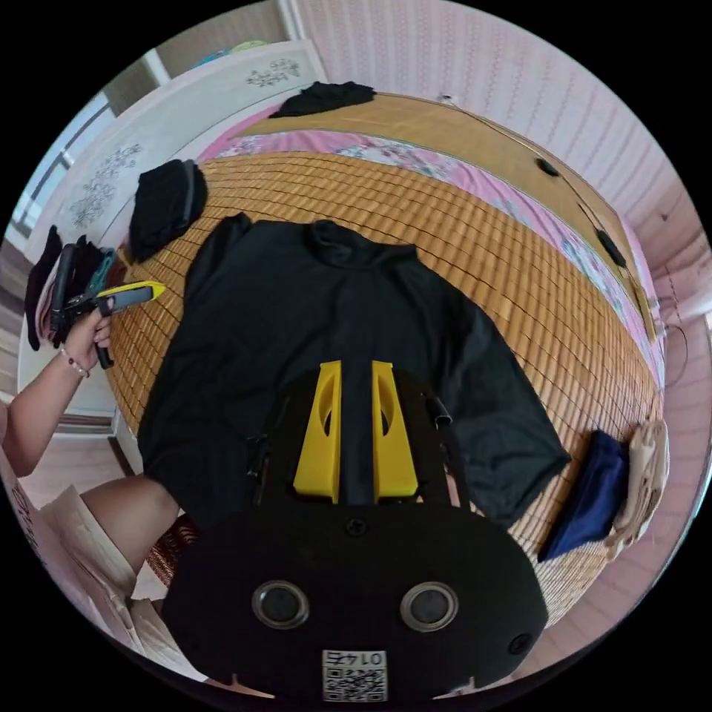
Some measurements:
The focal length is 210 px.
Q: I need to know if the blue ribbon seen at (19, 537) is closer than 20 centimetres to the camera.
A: can't see any blue ribbon
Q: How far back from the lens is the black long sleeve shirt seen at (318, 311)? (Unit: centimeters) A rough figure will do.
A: 35
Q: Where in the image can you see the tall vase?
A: not in frame
